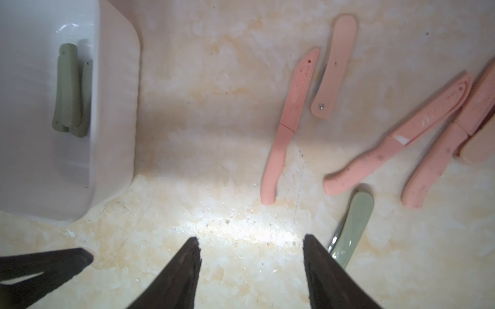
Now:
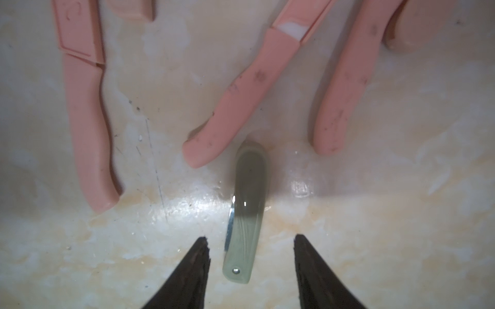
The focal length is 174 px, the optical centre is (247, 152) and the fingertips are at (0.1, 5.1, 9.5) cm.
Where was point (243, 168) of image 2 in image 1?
[357, 203]
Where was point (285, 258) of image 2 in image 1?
[365, 272]
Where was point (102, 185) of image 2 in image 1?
[271, 191]
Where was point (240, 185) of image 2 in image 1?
[350, 212]
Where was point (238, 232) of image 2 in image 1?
[341, 242]
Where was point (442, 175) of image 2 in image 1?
[490, 245]
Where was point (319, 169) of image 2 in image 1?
[402, 216]
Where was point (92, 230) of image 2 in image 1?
[246, 215]
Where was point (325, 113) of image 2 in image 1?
[414, 185]
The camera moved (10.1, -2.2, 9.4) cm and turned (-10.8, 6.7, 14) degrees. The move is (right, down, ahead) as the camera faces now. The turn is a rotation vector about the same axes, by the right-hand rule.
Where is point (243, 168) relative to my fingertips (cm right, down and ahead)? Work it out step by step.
Same point in image 1: (357, 203)
Lens distortion: small
Corrected for the turn = (357, 203) rotated by (10.8, -6.7, -14) degrees = (333, 144)
Parallax in x = 333 - 243 = 90 px
Pixels from centre = 333 - 247 = 86 px
Depth = (focal length * move right - pixels from centre * move ahead) / parallax = (174 * 10.1 - 86 * 9.4) / 90 = (1757.4 - 808.4) / 90 = 949 / 90 = 10.5 cm
Right of the camera = (x - centre x) * depth / focal length = (243 - 247) * 10.5 / 174 = -0.2 cm
Down from the camera = (y - centre y) * depth / focal length = (168 - 152) * 10.5 / 174 = 1.0 cm
From the fingertips = (right, down, depth) - fingertips = (-0.2, 1.0, 10.5) - (0.1, 5.1, 9.5) = (-0.3, -4.1, 1.0) cm
Between the fingers? no
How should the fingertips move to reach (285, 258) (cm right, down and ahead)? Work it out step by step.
Same point in image 1: (365, 272)
Lens distortion: small
Corrected for the turn = (365, 272) rotated by (10.8, -6.7, -14) degrees = (347, 199)
Parallax in x = 347 - 285 = 62 px
Pixels from centre = 347 - 247 = 100 px
Depth = (focal length * move right - pixels from centre * move ahead) / parallax = (174 * 10.1 - 100 * 9.4) / 62 = (1757.4 - 940) / 62 = 817.4 / 62 = 13.2 cm
Right of the camera: about 2.9 cm
Down from the camera: about 7.5 cm
From the fingertips = (right, down, depth) - fingertips = (2.9, 7.5, 13.2) - (0.1, 5.1, 9.5) = (2.8, 2.4, 3.7) cm
Between the fingers? no
